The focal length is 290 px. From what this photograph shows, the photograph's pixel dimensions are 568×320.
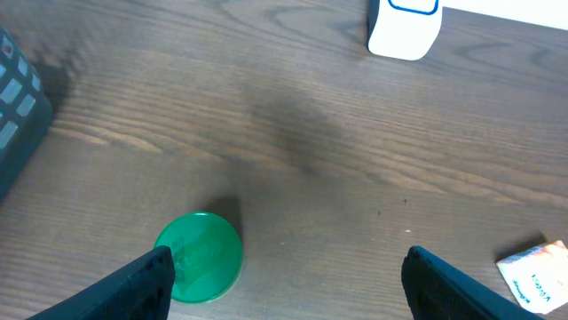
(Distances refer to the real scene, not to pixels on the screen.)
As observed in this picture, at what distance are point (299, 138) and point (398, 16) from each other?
0.211 meters

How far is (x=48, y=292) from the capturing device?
257 mm

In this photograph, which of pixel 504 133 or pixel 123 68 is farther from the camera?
pixel 504 133

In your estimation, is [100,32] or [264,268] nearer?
[264,268]

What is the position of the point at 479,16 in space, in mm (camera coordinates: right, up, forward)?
(339, 252, 500)

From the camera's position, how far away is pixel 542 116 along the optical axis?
425 mm

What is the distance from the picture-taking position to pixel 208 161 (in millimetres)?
327

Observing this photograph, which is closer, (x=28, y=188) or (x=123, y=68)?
(x=28, y=188)

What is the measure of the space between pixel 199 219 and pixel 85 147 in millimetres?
192

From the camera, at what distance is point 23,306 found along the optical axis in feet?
0.825

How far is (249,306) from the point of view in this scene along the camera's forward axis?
27.5 cm

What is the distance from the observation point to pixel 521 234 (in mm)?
343

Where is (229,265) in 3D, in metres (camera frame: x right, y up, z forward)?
(-0.041, -0.076, 0.209)

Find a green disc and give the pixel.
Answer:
[200,256]

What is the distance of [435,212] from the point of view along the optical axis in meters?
0.339

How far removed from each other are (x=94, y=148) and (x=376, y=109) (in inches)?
13.60

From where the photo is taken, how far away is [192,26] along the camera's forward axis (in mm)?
403

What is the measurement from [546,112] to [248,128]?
1.458 feet
